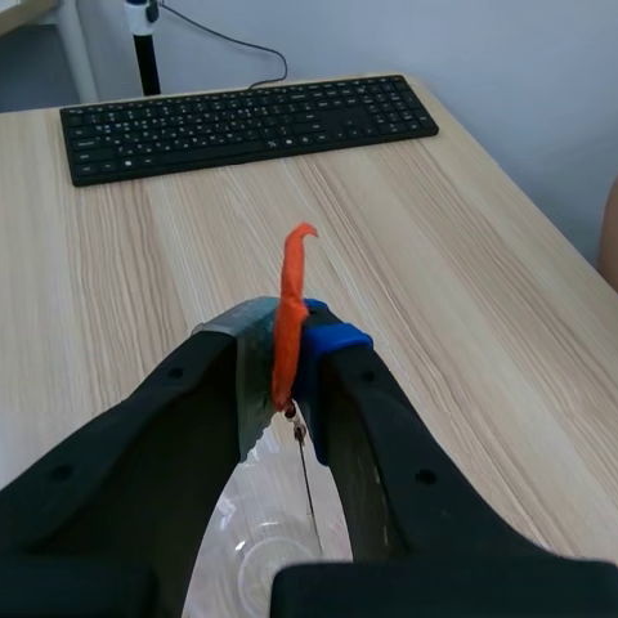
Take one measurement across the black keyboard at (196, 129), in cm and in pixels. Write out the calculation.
Real size ≈ 40.1 cm
Edges: (66, 148), (417, 98)
Size in the image = √((417 − 66)² + (148 − 98)²) = 355 px
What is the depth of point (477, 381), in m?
0.399
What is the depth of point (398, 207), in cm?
51.8
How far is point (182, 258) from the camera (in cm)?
44.6
